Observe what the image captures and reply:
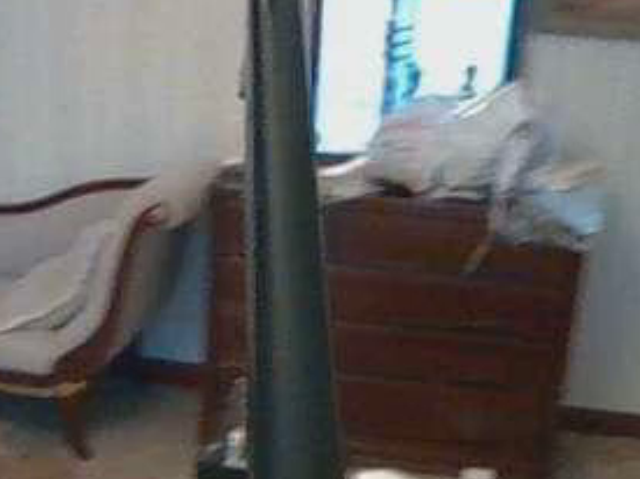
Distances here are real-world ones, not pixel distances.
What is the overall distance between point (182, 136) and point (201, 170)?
401 mm

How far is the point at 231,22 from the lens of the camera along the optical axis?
10.568 feet

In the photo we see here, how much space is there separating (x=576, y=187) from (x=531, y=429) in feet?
2.526

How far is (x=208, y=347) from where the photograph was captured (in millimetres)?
3008

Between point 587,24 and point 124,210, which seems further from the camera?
point 587,24

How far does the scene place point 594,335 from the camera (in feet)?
11.090

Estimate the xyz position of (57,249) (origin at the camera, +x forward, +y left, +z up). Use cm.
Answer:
(331.8, 96.5, -3.8)

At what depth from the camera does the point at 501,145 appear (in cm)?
284.7

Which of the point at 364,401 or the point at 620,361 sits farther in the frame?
the point at 620,361

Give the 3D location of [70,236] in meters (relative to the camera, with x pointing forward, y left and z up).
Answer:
(3.314, 0.910, 0.013)

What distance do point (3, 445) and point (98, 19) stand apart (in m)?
1.540

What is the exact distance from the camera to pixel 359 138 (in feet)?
10.756

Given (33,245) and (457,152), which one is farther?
(33,245)

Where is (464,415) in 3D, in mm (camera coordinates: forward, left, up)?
(2957, -460, -565)

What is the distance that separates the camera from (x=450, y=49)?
3.205 m

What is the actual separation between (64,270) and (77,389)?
0.396 m

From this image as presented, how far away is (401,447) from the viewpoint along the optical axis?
9.823ft

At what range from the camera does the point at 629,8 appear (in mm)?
3159

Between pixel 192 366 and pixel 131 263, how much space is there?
906mm

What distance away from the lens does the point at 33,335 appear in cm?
281.1

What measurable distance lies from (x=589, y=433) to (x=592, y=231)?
1011 millimetres
